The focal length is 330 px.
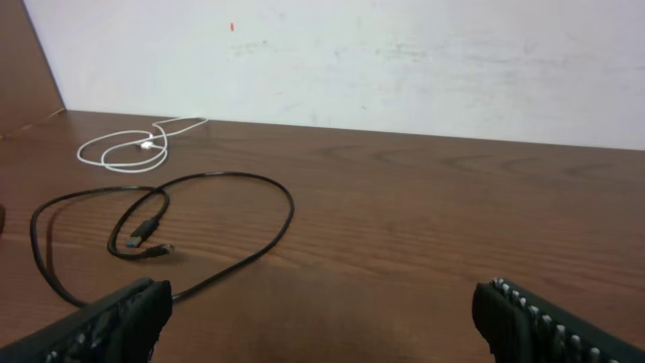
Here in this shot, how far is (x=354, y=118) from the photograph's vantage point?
1.990 feet

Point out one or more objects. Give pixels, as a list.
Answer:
- black cable (148, 228)
- white cable (132, 146)

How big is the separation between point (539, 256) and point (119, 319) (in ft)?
1.289

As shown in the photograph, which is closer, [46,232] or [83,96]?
[46,232]

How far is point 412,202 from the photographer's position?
0.425m

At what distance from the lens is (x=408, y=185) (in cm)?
46.1

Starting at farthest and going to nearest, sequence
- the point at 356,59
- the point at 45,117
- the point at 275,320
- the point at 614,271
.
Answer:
1. the point at 45,117
2. the point at 356,59
3. the point at 614,271
4. the point at 275,320

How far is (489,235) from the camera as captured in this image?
37.4 centimetres

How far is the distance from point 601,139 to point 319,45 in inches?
21.05

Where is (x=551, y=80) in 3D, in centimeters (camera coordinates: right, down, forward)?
(38.1, -17.1, 54.5)

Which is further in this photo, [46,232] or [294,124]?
[294,124]

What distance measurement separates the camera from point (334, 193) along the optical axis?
0.435 m

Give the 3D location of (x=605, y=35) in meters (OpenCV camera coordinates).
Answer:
(0.437, -0.228, 0.506)

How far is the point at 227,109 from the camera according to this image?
617mm

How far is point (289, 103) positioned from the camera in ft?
1.975

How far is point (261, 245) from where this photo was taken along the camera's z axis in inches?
13.54

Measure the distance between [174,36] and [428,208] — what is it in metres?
0.502

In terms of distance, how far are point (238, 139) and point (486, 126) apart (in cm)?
44.4
